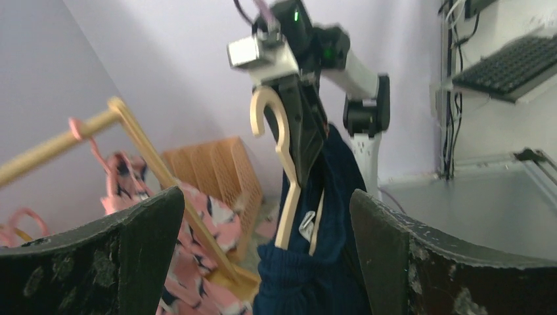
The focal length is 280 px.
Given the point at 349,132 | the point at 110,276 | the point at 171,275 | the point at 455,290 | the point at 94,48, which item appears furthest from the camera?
the point at 94,48

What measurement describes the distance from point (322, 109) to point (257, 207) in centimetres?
76.7

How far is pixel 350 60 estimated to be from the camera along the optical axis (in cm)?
49.4

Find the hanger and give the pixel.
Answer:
[288,163]

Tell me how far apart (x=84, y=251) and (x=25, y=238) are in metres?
0.74

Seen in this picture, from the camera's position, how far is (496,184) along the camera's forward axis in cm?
83.3

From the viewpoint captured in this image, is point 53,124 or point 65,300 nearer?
point 65,300

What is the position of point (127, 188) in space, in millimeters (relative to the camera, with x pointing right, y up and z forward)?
(-342, -67, 643)

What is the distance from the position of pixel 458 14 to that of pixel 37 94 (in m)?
1.11

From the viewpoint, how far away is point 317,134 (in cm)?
36.2

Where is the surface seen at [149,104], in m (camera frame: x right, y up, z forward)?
(-0.454, 0.193, 0.998)

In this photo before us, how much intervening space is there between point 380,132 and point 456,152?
18.88 inches

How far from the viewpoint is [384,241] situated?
0.325 ft

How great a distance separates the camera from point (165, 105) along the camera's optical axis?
0.99 metres

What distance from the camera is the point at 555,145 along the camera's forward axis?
93.2 cm

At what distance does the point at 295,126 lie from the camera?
1.080 ft

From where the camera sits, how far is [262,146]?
1.02 metres

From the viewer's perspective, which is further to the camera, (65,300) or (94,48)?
(94,48)
